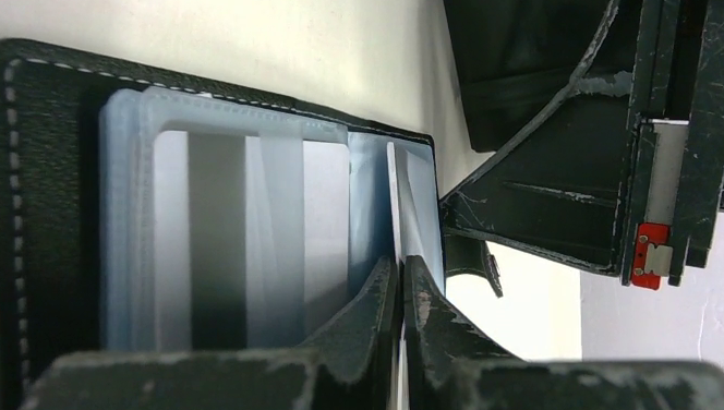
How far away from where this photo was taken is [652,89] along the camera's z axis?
126mm

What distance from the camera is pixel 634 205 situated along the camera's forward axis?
130 millimetres

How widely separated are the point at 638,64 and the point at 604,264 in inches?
2.50

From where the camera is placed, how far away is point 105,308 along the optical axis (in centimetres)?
8.6

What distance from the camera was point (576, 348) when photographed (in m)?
0.521

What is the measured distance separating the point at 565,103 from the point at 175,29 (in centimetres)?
12.1

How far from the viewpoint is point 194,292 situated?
0.097 meters

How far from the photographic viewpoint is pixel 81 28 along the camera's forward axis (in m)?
0.086

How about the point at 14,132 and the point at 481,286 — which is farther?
the point at 481,286

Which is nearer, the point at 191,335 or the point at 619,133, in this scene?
the point at 191,335

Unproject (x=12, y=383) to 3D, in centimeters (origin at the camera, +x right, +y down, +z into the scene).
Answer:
(-5.1, 2.6, 7.4)

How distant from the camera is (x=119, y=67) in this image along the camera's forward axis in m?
0.089

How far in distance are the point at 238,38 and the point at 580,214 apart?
0.395 ft

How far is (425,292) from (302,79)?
7.0 cm

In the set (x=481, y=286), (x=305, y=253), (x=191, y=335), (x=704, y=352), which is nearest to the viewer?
(x=191, y=335)

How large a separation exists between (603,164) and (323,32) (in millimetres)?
100

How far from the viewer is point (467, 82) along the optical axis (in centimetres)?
23.7

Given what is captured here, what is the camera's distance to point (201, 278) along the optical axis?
0.322 ft

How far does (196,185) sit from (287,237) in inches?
1.05

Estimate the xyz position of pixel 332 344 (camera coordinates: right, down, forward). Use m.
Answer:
(-0.005, 0.024, 0.082)

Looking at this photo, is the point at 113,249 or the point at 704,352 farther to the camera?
the point at 704,352

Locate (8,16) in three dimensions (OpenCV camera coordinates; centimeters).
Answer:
(-5.4, -2.9, 7.7)

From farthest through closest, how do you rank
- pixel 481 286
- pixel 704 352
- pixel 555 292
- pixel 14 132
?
pixel 704 352
pixel 555 292
pixel 481 286
pixel 14 132
